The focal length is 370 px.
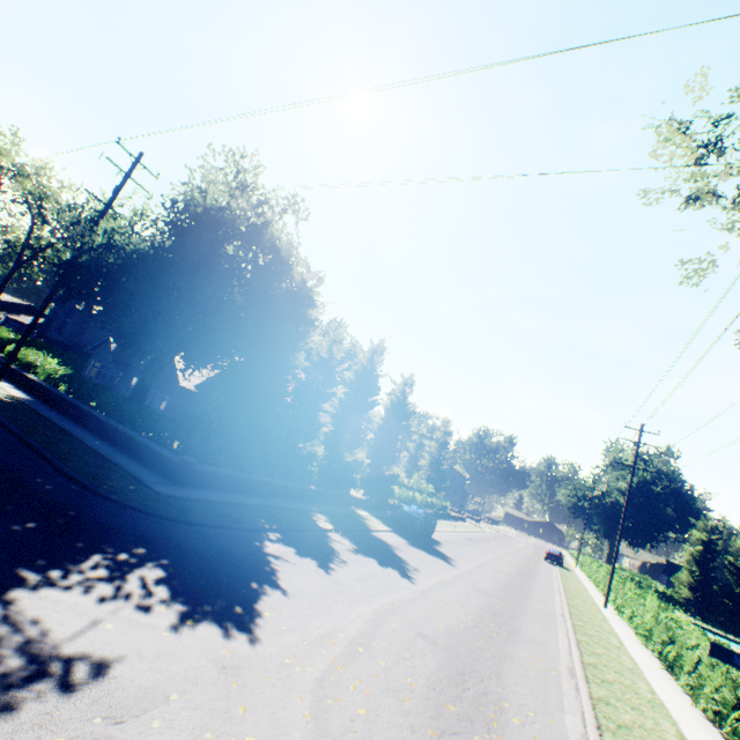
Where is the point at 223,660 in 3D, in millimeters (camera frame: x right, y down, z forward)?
(-1933, 3844, 4891)

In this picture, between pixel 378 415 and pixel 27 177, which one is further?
pixel 27 177

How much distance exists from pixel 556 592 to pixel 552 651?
13832 millimetres

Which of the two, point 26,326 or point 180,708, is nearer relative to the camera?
point 180,708

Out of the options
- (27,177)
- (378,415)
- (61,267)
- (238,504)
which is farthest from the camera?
(27,177)

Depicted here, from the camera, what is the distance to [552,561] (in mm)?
41906

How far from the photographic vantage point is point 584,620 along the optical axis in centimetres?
1645

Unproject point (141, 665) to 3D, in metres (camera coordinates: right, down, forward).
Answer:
(-2.64, 3.42, 4.28)

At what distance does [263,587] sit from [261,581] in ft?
1.06

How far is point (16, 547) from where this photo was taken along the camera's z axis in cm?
558

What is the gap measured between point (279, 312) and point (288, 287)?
178 cm

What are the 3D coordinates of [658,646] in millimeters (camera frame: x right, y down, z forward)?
(11208, 10759, 14375)

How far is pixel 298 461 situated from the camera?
1905 cm

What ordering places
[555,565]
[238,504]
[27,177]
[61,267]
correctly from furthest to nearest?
[555,565] > [27,177] > [61,267] > [238,504]

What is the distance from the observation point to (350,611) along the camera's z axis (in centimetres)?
802

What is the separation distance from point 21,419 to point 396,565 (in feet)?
46.5

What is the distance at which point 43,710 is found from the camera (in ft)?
10.9

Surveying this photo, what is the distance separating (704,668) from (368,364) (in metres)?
19.3

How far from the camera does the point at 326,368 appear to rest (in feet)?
65.2

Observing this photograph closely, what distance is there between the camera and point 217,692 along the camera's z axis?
433 cm

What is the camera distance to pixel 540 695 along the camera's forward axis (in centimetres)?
761

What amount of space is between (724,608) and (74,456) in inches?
2523

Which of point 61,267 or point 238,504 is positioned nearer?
point 238,504
